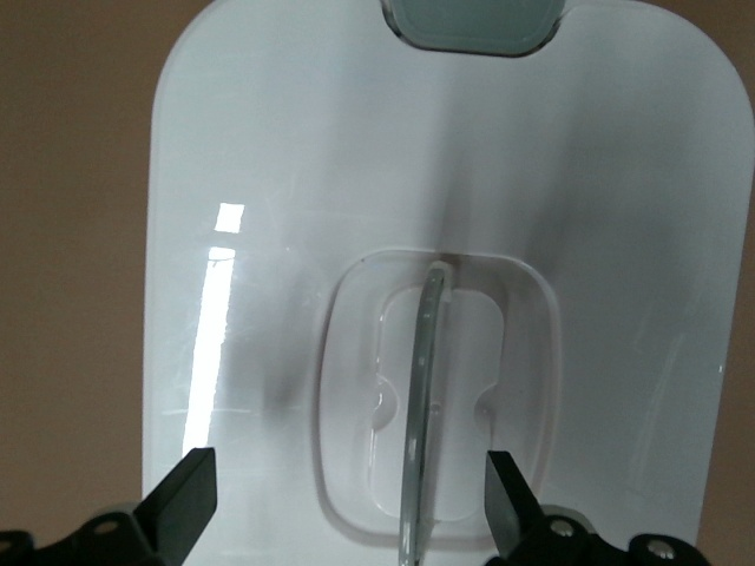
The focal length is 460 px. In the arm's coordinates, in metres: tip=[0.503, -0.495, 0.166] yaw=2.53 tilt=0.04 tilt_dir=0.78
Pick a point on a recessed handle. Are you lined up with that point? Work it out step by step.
Recessed handle: pixel (424, 401)
Going straight down, the gripper lands at: (358, 417)
Gap right in the picture ≈ 0.028 m
Gap up in the picture ≈ 0.009 m
Picture right, in the arm's axes = (cos(yaw), sin(yaw)) = (cos(2.53), sin(2.53)) = (-0.819, 0.574)
Picture up, in the arm's axes = (-sin(yaw), cos(yaw)) = (-0.574, -0.819)
Move = gap right · picture right + gap up · picture up = 0.028 · (-0.819, 0.574) + 0.009 · (-0.574, -0.819) = (-0.028, 0.009) m
Target = tip + move = (0.503, -0.495) + (-0.028, 0.009) = (0.475, -0.486) m
Length of the move = √((-0.028)² + 0.009²) = 0.029 m
Lined up (within 0.02 m)? 0.029 ≥ 0.02, so no
